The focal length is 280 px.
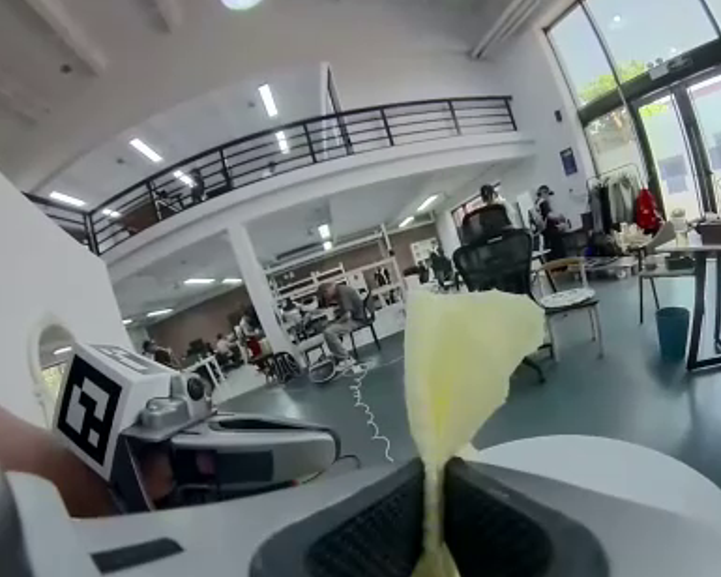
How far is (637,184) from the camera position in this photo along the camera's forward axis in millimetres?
2666

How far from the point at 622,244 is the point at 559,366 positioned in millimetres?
3249

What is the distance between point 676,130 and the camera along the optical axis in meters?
2.023

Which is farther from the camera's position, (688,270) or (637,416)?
(688,270)

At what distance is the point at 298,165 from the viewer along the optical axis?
4.469 meters

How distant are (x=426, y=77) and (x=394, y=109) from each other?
40.10 inches

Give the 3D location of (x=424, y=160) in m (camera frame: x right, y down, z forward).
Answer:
(0.943, -2.096, 4.353)

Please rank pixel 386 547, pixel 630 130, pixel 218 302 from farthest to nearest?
pixel 218 302 → pixel 630 130 → pixel 386 547

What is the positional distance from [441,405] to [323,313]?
4.169 m

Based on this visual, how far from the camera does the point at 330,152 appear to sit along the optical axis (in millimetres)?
4530

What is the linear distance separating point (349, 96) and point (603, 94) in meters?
4.165

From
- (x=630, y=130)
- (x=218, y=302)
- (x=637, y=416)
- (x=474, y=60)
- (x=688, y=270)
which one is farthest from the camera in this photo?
(x=218, y=302)

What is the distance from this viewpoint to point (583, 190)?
3.638 metres

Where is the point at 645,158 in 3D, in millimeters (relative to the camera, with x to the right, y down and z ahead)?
(3850, -2066, 2582)

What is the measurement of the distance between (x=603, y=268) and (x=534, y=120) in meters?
3.113

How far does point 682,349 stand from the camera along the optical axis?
95.3cm

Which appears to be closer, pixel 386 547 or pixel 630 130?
pixel 386 547

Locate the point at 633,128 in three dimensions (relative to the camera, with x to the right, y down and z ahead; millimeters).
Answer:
(3718, -2543, 2629)

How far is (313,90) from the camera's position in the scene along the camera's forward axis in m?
5.404

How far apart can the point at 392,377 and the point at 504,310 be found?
265.1cm

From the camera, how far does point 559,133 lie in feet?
12.399

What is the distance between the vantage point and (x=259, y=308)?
4164 millimetres

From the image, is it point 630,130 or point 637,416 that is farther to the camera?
point 630,130
